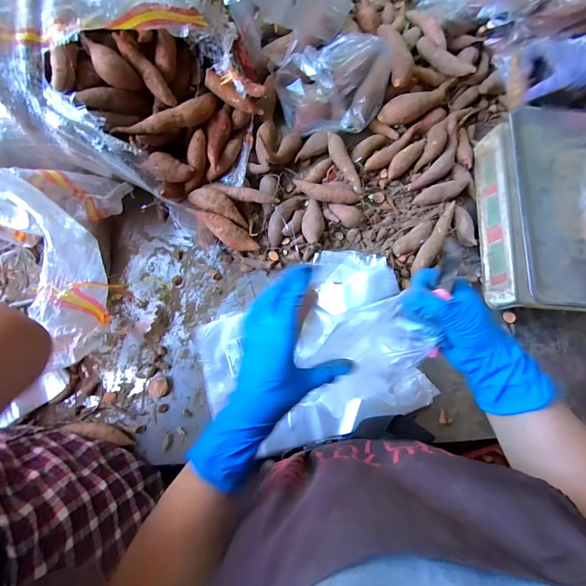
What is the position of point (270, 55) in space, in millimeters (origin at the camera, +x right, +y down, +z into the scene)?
(-42, -441, 581)

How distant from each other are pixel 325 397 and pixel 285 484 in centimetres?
13.5

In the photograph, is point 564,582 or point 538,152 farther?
point 538,152

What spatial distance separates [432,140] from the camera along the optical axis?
0.585 metres

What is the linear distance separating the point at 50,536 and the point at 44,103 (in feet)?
1.744

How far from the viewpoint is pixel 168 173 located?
517 millimetres

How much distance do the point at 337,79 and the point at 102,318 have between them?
22.38 inches

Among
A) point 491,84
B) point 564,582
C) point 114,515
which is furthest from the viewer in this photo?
point 491,84

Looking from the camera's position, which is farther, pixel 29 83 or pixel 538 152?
pixel 538 152

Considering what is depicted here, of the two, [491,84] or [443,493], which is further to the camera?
[491,84]

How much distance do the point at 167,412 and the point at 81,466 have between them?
124 millimetres

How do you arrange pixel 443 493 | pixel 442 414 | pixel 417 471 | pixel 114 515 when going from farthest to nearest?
pixel 442 414 → pixel 114 515 → pixel 417 471 → pixel 443 493

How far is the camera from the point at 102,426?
1.604 ft

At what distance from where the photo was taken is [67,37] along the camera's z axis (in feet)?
1.337

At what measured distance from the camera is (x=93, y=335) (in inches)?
17.42

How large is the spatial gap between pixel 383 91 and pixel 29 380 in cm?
69.6

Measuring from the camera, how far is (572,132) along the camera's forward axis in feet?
1.762

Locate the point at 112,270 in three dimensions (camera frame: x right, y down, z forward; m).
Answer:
(-0.328, -0.041, 0.569)

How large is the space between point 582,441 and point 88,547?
1.712ft

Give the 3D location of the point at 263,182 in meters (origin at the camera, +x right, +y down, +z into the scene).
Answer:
(-0.055, -0.203, 0.575)

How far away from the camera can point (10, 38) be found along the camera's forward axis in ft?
1.381

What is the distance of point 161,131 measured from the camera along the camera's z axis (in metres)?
0.493

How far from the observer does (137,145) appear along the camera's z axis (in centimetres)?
48.6
